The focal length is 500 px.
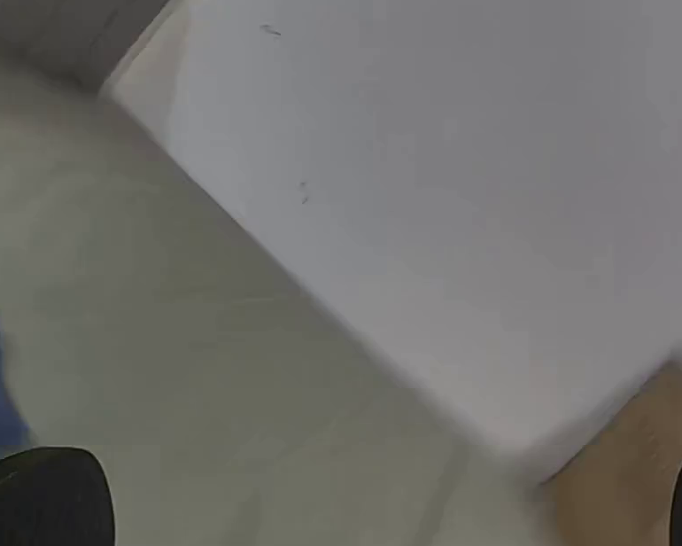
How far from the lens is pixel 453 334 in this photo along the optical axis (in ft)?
3.710

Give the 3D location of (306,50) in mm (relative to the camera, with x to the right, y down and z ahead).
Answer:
(-85, -510, 1081)

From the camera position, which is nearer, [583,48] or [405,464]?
[405,464]

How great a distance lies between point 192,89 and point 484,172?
73.5cm

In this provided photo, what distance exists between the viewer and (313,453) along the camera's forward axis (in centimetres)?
57.8

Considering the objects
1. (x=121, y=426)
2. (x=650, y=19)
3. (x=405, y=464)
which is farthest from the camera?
(x=650, y=19)

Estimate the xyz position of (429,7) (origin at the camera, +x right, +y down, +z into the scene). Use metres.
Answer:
(0.189, -0.586, 0.998)

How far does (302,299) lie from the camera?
3.034 feet

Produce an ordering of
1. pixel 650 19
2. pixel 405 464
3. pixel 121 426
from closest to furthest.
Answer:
pixel 121 426 → pixel 405 464 → pixel 650 19

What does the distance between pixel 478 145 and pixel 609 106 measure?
309mm

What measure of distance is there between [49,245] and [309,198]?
0.667 meters

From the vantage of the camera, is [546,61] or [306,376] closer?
[306,376]

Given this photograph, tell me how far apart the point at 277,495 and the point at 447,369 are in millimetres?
664

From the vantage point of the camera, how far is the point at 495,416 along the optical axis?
100.0 cm

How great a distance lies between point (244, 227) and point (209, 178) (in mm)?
197

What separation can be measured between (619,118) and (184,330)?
95.3 centimetres

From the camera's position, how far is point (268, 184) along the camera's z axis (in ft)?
3.819

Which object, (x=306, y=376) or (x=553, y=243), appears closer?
(x=306, y=376)

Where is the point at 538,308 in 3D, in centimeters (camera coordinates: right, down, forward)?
(44.1, 8.7, 107.5)

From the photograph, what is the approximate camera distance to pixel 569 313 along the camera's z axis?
1.059 m

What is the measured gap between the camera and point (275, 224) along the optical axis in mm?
1174

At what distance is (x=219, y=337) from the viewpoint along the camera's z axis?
662 millimetres

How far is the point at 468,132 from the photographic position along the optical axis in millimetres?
1034
